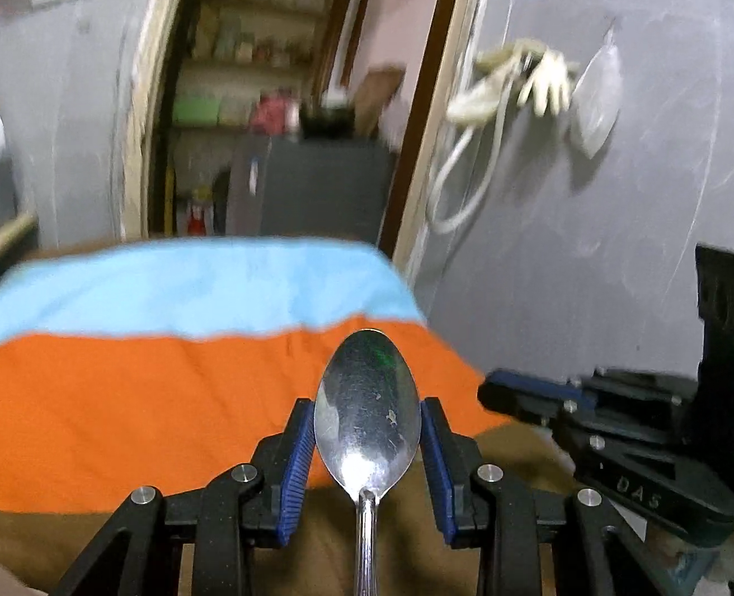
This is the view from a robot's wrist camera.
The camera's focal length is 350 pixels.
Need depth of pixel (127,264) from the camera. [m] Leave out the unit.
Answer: 0.288
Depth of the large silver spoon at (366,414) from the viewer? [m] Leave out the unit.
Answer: 0.110
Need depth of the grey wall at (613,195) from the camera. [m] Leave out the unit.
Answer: 0.545
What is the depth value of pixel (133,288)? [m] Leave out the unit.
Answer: 0.266
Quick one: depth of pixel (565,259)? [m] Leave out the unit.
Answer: 0.666
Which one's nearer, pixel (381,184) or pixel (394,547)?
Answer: pixel (394,547)
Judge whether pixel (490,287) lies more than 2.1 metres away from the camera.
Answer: no
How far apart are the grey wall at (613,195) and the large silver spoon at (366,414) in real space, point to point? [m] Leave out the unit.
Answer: 0.711
